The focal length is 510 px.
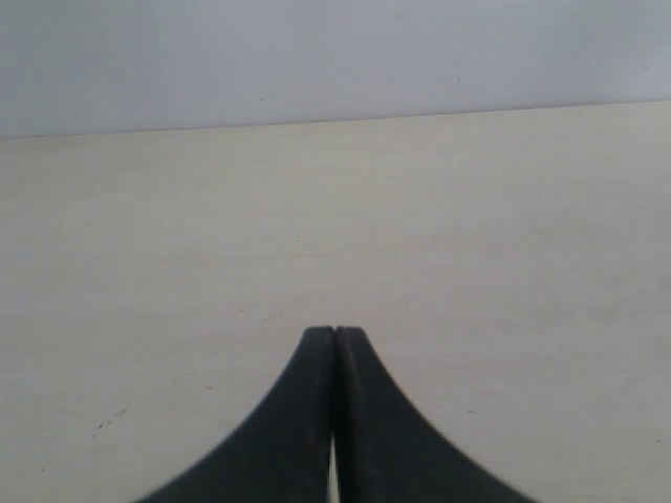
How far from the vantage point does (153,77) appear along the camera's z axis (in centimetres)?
62.1

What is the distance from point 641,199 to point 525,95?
0.260 metres

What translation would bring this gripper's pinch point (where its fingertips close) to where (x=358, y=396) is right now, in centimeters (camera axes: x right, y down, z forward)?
(0.2, -0.4, -3.4)

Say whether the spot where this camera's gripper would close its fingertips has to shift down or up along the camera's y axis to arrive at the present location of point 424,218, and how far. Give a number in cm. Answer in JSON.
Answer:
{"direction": "up", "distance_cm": 4.1}

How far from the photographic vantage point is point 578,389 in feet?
1.051

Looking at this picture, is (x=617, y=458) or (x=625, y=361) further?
(x=625, y=361)

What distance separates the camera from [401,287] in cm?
40.3

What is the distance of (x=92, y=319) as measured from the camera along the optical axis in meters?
0.388

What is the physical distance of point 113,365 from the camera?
1.149ft

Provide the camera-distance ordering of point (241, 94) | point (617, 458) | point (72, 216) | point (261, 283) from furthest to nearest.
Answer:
point (241, 94) > point (72, 216) > point (261, 283) > point (617, 458)

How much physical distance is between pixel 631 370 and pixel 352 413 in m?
0.317

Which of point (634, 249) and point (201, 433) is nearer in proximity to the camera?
point (201, 433)

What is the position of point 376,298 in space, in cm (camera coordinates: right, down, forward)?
(3.3, 5.4, 39.5)

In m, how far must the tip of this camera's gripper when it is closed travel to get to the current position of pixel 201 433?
0.220

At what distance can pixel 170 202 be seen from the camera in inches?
20.50

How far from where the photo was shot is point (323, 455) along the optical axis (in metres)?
0.070

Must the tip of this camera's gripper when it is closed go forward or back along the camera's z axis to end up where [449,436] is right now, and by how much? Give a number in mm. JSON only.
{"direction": "forward", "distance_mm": 178}

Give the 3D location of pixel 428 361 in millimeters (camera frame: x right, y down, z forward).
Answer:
(63, 88, 343)

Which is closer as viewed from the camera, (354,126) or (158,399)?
(158,399)

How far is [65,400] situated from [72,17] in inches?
17.14

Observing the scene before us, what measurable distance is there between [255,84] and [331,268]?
1.051 feet

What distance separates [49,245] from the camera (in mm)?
467

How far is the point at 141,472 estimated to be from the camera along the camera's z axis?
0.945 feet

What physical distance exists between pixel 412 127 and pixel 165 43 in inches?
12.27

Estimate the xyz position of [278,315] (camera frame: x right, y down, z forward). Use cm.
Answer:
(-4.1, 6.5, 38.3)

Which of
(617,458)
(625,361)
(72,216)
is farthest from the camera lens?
(72,216)

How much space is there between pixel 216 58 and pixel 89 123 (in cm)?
18.4
